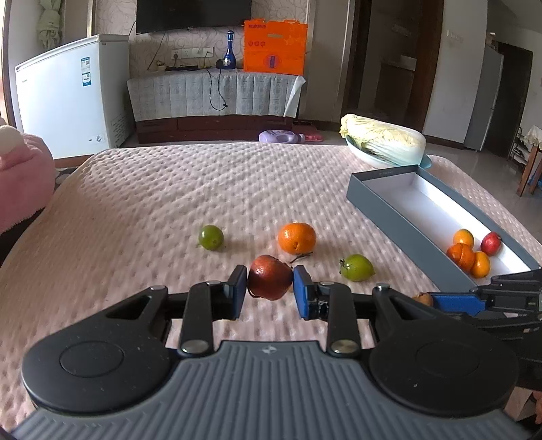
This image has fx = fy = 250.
In a camera coordinate system whose z axis points into the scene, would the napa cabbage sit at a lower z than the small green fruit seen at column 211, row 237? no
On the horizontal interval spanning the centers of the green tomato-like fruit seen at column 357, row 267 and the dark red fruit seen at column 270, row 278, which end, left or right, is the green tomato-like fruit seen at column 357, row 267 at? right
If a robot asked for the rightmost of the dark red fruit seen at column 270, row 278 and the green tomato-like fruit seen at column 357, row 267 picked the dark red fruit seen at column 270, row 278, did it make a mistake? yes
Cutting a taut straight cable from the camera to each object, which object, the napa cabbage or the small green fruit seen at column 211, row 237, gets the longer cable? the napa cabbage
With col = 1 - int(2 * x / width), which index would the napa cabbage get, column 1 or column 0? column 0
With two side-by-side cameras at this spot, which would have the smaller pixel offset between views: the dark red fruit seen at column 270, row 278 or the green tomato-like fruit seen at column 357, row 267? the green tomato-like fruit
